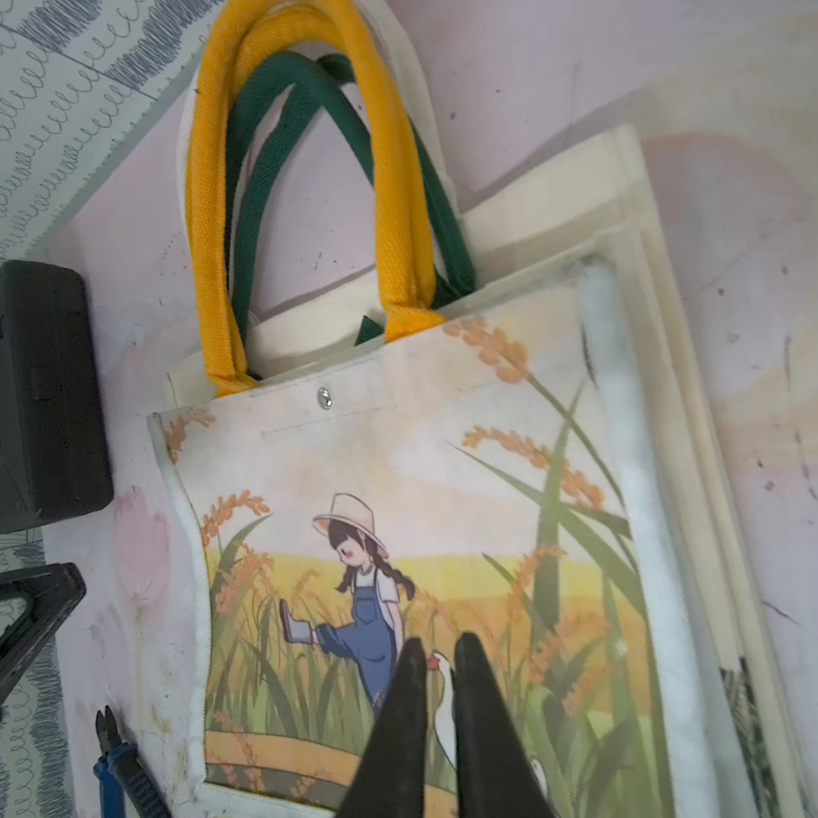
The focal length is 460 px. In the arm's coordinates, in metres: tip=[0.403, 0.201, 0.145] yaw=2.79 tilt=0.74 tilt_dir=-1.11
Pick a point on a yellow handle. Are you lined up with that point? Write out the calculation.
Yellow handle: pixel (247, 35)
Spot straight below the gripper: (574, 546)
Gap right in the picture ~ -0.155 m
Gap up in the picture ~ 0.224 m
Picture right, in the arm's axes = (cos(yaw), sin(yaw)) = (cos(2.79), sin(2.79)) = (-0.939, 0.344)
Picture up, in the arm's axes = (-sin(yaw), cos(yaw)) = (-0.344, -0.939)
Move = gap right * picture right + gap up * picture up = -0.155 * (-0.939, 0.344) + 0.224 * (-0.344, -0.939) = (0.068, -0.264) m
New position = tip + move = (0.403, 0.201) + (0.068, -0.264) = (0.471, -0.063) m
Length of the move = sqrt(0.068**2 + (-0.264)**2) = 0.273 m
Lined up (within 0.02 m)? 0.273 >= 0.02, so no
